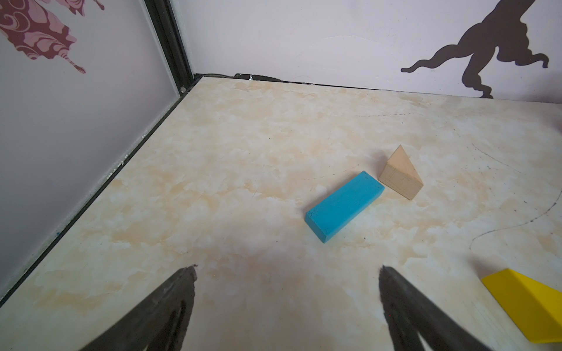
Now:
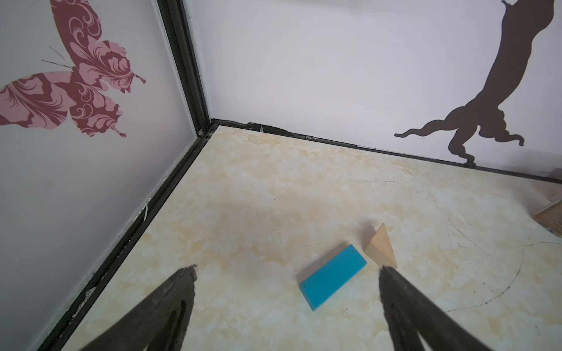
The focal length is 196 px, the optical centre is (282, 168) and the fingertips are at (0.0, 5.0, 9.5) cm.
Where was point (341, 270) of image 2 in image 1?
[354, 196]
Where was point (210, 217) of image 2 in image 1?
[193, 159]
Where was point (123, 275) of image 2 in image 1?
[86, 222]
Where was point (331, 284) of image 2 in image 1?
[344, 211]
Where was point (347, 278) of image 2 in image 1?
[362, 204]
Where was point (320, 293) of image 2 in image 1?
[331, 221]
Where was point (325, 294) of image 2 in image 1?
[337, 225]
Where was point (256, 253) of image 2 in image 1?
[250, 190]
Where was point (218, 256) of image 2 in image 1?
[205, 196]
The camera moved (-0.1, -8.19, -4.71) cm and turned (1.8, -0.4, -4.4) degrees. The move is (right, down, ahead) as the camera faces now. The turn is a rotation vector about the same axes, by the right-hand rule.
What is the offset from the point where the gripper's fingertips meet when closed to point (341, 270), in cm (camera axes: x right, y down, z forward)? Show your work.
In image 1: (354, 196)
Lens distortion: small, but non-square pixels can throw off triangulation
Estimated depth ≈ 25.0 cm
Right of the camera ≈ 7.5 cm
Down from the camera ≈ 12.1 cm
Offset = (right, down, depth) - fingertips = (7.5, 12.1, 25.0) - (0.0, 5.0, 9.5) = (7.5, 7.1, 15.5) cm
Would the fingertips close on that exact spot? no
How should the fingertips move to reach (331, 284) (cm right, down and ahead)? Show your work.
In image 1: (344, 211)
Lens distortion: small, but non-square pixels can throw off triangulation
Estimated depth ≈ 23.9 cm
Right of the camera ≈ 6.0 cm
Down from the camera ≈ 13.2 cm
Offset = (right, down, depth) - fingertips = (6.0, 13.2, 23.9) - (0.0, 5.0, 9.5) = (6.0, 8.2, 14.4) cm
Would the fingertips close on that exact spot? no
